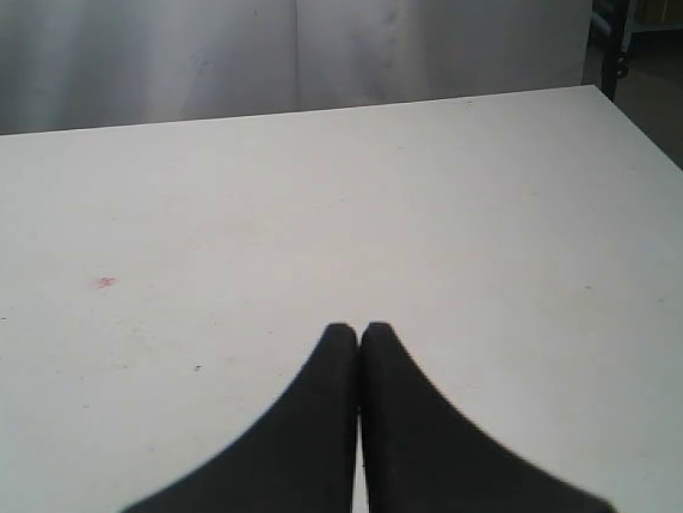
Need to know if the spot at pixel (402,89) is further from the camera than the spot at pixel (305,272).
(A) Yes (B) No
A
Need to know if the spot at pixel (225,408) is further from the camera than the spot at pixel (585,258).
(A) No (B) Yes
A
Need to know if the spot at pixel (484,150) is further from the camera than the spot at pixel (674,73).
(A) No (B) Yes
A
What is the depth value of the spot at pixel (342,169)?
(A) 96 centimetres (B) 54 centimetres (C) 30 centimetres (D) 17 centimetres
B
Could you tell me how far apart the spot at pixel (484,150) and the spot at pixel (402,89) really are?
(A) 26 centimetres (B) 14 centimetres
A
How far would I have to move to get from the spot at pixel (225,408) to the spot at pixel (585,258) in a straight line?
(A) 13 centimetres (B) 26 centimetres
B
